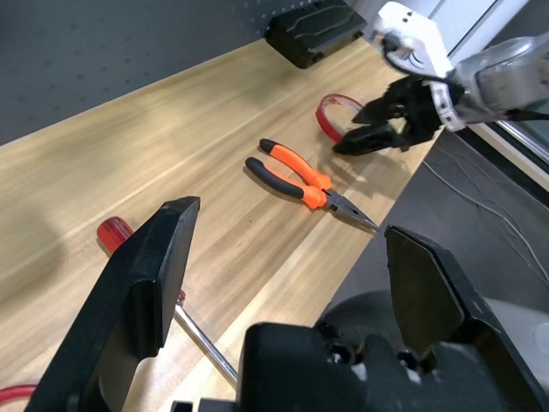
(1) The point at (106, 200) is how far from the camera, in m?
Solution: Approximately 0.291 m
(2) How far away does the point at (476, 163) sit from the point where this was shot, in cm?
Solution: Approximately 149.3 cm
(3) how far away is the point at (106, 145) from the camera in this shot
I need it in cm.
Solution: Approximately 32.1 cm
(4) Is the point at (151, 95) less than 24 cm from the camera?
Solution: No
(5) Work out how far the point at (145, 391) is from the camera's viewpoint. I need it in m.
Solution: Approximately 0.223 m
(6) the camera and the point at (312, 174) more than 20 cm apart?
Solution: Yes
